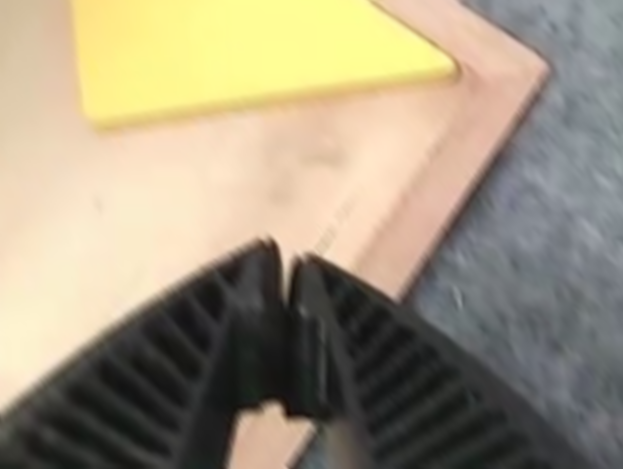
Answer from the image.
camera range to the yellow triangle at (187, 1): 19 cm
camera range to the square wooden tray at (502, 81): 19 cm
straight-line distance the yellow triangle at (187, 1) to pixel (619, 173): 9 cm
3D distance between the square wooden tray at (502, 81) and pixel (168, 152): 6 cm
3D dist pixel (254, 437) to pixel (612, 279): 7 cm
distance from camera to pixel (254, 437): 19 cm
